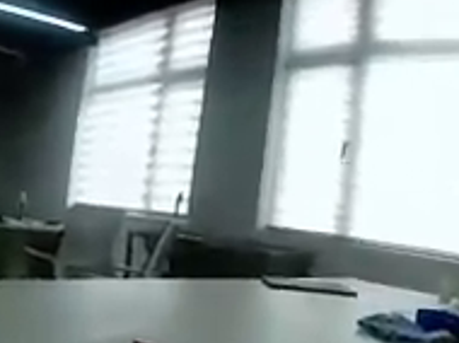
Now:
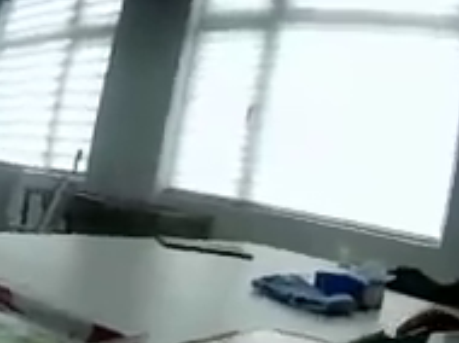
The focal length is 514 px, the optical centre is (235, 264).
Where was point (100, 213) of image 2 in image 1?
[202, 253]
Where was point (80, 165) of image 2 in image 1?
[181, 207]
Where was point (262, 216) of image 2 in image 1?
[363, 251]
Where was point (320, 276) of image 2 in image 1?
[420, 313]
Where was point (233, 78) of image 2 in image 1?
[325, 115]
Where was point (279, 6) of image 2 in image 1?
[363, 39]
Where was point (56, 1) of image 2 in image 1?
[144, 45]
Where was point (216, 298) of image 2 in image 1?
[325, 339]
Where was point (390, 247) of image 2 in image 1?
out of view
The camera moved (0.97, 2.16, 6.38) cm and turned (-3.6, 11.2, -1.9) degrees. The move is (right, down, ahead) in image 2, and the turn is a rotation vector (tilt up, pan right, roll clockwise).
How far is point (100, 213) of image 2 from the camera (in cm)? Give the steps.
In image 1: (202, 253)
Lens distortion: small
Without the rotation = (202, 253) rotated by (3.6, -11.2, 1.9) degrees = (99, 217)
Parallax in y = 217 − 213 = 4 px, too small to triangulate
Depth ≈ 297.1 cm
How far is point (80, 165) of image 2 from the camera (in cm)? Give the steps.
In image 1: (181, 207)
Lens distortion: too large to triangulate
Depth ≈ 347.9 cm
